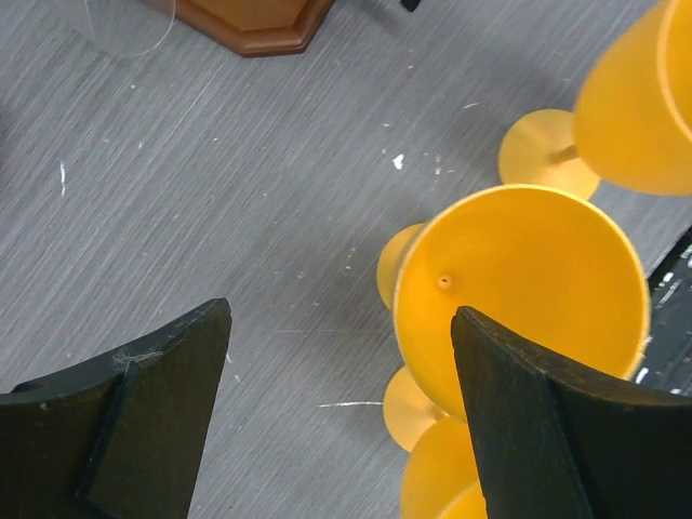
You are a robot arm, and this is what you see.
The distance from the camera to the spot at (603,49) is 0.298 m.
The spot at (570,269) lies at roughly 0.166 m from the camera.
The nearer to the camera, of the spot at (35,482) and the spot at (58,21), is the spot at (35,482).
